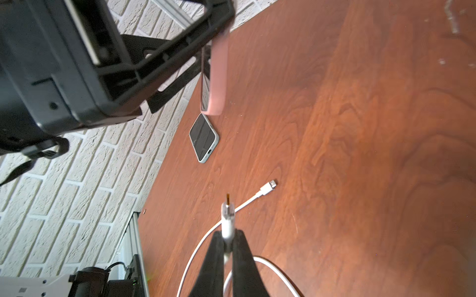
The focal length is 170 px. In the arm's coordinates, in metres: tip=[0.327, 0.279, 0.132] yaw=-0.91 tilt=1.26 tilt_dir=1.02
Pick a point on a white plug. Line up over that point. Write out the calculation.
White plug: at (228, 218)
Going straight down, the gripper lands at: (321, 256)
Gap right in the image ≈ 0.013 m (as if seen from straight overhead; perspective puts the point's pixel left of the landing spot)
Gap up in the image ≈ 0.007 m
Image right, in the arm's axes = (cos(yaw), sin(yaw)) = (cos(-0.91), sin(-0.91)) = (0.614, -0.790)
Image up, in the arm's axes = (-sin(yaw), cos(yaw)) = (0.790, 0.614)
Move = gap right · image right + gap up · image up = 0.013 · (0.614, -0.790) + 0.007 · (0.790, 0.614) = (0.014, -0.006) m
Goal = tip + move = (0.327, 0.279) + (0.014, -0.006) = (0.341, 0.273) m
Distance to move = √(0.014² + (-0.006)²) = 0.015 m
Lined up to begin with (within 0.02 m)? 0.015 < 0.02, so yes
